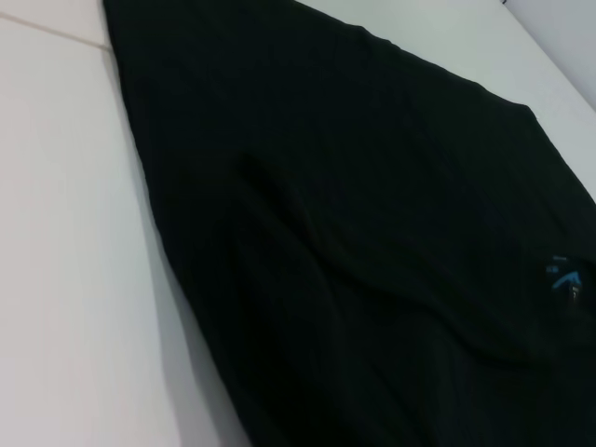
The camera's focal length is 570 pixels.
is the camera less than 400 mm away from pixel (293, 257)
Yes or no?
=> yes
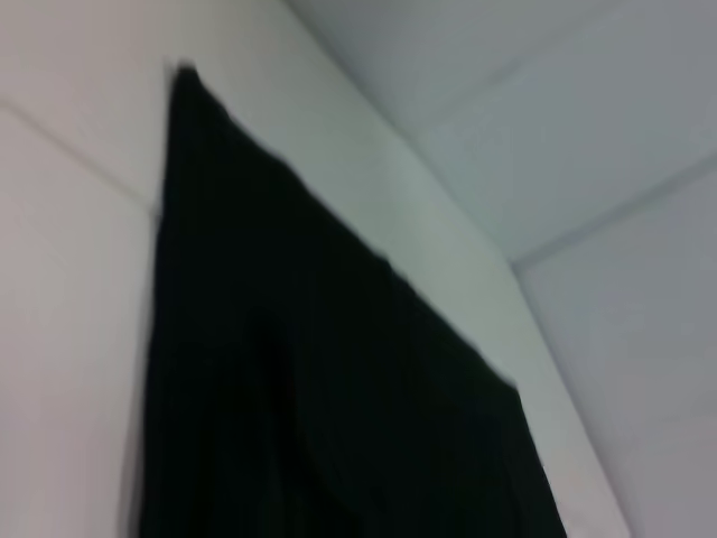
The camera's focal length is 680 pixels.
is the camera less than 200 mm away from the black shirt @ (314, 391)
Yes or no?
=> no
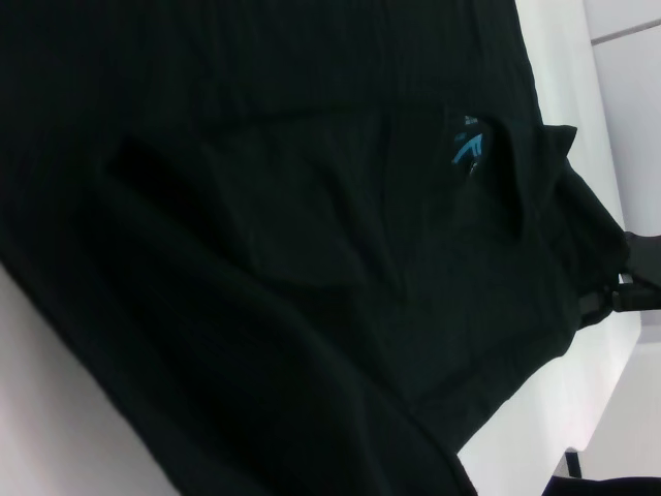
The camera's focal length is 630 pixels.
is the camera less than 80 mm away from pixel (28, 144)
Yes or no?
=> no
